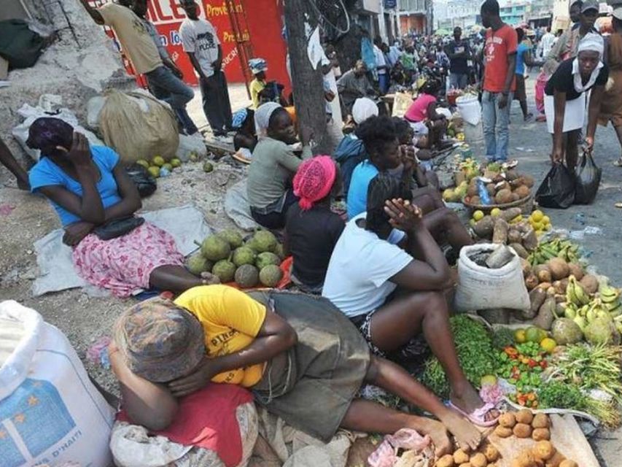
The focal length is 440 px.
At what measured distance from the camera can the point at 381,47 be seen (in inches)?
509

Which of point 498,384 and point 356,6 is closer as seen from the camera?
point 498,384

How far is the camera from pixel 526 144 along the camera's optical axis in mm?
6806

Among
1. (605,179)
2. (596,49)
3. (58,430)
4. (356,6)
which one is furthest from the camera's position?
(356,6)

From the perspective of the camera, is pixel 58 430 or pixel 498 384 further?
pixel 498 384

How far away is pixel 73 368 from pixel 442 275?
181cm

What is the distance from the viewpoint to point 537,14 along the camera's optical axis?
43894 millimetres

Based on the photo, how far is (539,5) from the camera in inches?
2050

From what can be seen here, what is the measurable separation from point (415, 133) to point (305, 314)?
185 inches

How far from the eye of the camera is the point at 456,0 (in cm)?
7535

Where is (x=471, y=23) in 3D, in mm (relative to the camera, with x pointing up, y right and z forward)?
(29844, 22840, 63142)

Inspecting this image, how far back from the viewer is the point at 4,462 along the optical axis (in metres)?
1.66

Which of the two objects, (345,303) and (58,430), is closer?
(58,430)

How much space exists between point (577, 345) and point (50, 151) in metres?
3.64

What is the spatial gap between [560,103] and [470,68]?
8049 millimetres

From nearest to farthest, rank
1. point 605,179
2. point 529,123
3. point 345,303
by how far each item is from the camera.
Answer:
point 345,303 < point 605,179 < point 529,123

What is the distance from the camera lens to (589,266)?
3430 millimetres

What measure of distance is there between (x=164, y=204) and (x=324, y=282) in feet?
7.24

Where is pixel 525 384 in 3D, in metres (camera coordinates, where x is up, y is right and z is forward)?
(-0.85, 1.21, 2.50)

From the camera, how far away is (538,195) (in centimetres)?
459

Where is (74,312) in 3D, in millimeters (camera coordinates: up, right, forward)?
(-583, -1740, 3293)

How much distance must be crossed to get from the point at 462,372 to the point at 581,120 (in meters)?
3.46

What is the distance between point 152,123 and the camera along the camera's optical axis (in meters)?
4.89
